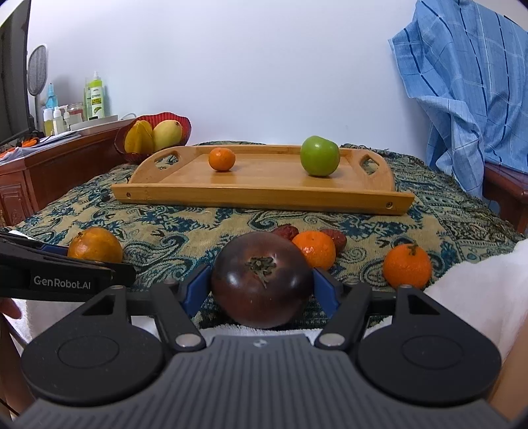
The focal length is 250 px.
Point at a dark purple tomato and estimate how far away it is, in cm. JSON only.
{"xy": [262, 284], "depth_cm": 11.2}
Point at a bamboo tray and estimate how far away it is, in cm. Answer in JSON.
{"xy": [264, 195], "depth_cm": 26.3}
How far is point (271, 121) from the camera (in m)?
0.750
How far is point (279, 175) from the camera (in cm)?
35.8
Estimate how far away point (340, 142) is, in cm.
74.5
